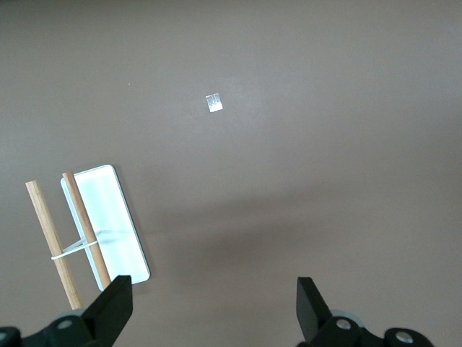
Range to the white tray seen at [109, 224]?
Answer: 53.4 cm
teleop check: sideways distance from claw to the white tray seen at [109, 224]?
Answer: left 22.8 cm
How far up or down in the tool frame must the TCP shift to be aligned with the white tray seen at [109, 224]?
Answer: down 6.2 cm
